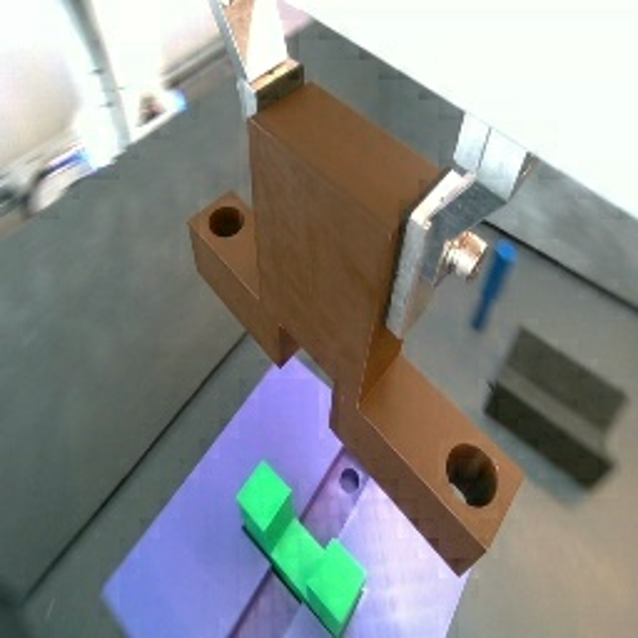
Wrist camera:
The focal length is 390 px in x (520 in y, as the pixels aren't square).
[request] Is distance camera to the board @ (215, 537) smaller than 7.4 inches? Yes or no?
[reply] No.
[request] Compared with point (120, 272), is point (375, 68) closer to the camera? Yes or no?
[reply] No.
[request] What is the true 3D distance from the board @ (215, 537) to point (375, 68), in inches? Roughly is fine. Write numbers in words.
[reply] Twenty-three inches.
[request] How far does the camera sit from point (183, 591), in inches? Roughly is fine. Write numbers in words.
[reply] Twelve inches.
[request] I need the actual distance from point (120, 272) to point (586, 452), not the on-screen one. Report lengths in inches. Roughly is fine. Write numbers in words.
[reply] Nineteen inches.
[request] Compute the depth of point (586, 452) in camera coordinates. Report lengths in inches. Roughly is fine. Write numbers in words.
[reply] Fifteen inches.
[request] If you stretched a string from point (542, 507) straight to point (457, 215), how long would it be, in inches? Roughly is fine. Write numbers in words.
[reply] Fifteen inches.
